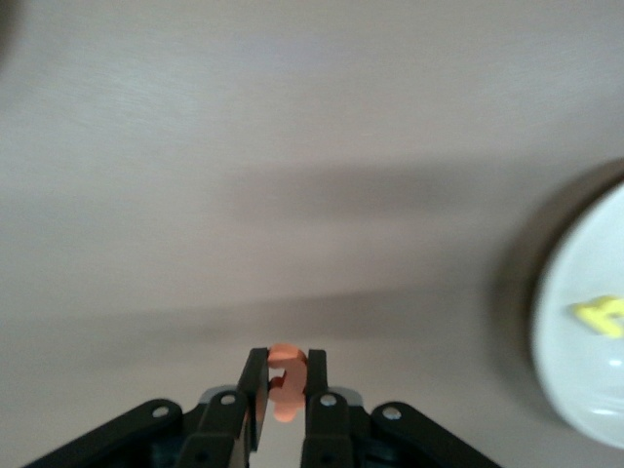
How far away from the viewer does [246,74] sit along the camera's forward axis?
208 millimetres

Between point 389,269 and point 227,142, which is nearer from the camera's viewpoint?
point 227,142

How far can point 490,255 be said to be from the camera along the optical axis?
9.35 inches

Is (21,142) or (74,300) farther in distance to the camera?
(74,300)

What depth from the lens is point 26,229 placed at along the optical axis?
0.223 meters

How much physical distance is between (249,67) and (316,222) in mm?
95

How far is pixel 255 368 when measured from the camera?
5.54 inches

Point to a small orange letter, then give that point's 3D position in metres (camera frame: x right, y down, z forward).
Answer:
(284, 382), at (-0.012, 0.060, 0.153)

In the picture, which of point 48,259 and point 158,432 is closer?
point 158,432

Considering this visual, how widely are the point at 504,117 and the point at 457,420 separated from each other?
0.206m

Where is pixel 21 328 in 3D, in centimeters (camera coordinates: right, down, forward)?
(-18.6, 5.9, 23.7)

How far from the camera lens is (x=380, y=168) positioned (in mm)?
223

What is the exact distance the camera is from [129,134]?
8.39 inches

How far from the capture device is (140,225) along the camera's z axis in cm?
22.6

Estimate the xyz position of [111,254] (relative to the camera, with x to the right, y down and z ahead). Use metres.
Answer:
(-0.124, 0.012, 0.229)

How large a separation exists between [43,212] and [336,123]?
0.181m

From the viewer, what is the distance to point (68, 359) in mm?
244

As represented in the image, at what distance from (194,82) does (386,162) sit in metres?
0.118
